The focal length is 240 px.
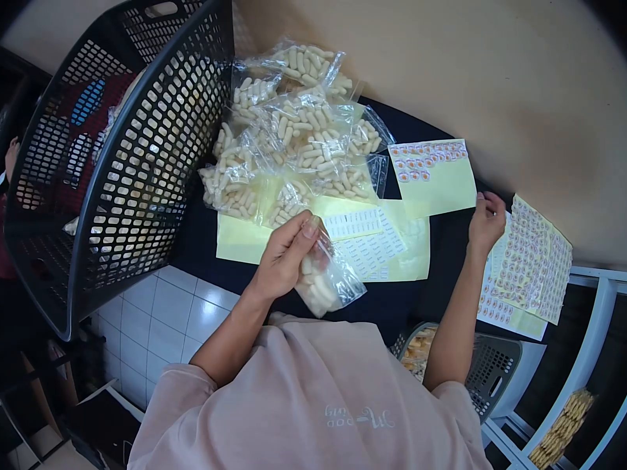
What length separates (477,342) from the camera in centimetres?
80.1

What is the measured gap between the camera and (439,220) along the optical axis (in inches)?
19.19

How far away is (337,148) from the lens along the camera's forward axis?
1.338ft

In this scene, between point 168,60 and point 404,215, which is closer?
point 168,60

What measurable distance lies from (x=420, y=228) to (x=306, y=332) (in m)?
0.313

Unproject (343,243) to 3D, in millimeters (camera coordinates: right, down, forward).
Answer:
(58, 16, 469)

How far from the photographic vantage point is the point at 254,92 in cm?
37.4

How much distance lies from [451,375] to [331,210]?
0.381 meters

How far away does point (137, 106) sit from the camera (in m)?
0.178

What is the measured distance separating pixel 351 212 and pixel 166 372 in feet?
1.421

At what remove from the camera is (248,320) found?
11.70 inches

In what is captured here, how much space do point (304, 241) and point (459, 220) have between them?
0.469 meters

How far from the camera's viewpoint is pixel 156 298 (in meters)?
1.381

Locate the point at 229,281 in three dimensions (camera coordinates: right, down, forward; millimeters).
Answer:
(-174, 96, 475)

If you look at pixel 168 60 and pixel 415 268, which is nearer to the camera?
pixel 168 60

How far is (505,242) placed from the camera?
0.542 meters

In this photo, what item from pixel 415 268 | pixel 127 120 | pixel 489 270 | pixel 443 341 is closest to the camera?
pixel 127 120

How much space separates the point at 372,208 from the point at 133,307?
73.01 inches

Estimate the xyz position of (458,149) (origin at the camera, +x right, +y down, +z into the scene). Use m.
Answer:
(0.345, -0.206, 0.473)

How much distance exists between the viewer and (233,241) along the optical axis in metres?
0.475

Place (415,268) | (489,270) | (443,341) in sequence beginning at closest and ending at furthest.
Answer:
(443,341) < (415,268) < (489,270)

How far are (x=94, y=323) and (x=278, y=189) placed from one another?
2.324 metres

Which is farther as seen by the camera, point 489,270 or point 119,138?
point 489,270
